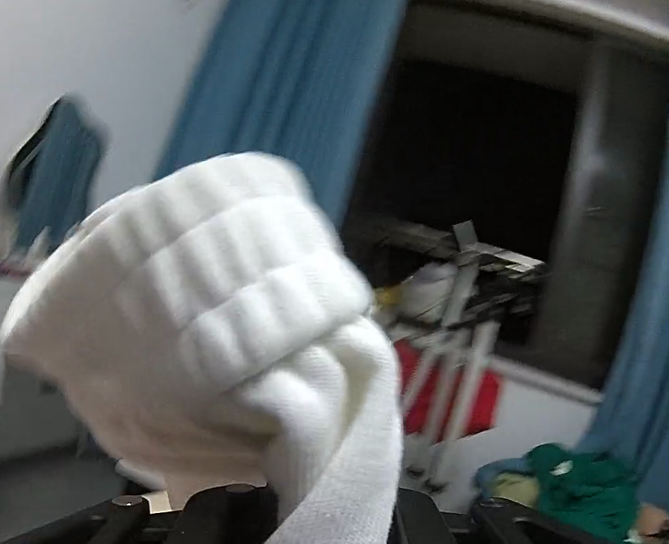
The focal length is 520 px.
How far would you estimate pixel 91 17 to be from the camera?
1.733 m

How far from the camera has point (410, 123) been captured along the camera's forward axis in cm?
227.9

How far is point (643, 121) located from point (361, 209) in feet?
4.403

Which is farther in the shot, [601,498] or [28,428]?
[28,428]

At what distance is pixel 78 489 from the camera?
1.746 meters

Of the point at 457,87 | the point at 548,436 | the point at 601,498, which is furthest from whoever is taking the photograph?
the point at 457,87

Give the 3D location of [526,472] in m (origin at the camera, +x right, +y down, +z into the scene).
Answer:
(0.560, 0.564, 1.308)

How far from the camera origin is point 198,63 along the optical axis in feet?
7.862

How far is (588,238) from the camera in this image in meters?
1.824

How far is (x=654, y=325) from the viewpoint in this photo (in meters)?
1.425

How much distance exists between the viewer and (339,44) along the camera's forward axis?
7.032 ft

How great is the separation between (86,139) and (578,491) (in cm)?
218.9

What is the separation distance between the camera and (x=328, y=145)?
2.084 metres

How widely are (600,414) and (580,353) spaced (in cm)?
33.4

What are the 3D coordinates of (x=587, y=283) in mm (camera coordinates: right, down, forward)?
(982, 23, 1802)

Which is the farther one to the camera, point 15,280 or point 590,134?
point 590,134

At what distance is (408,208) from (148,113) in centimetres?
130.3
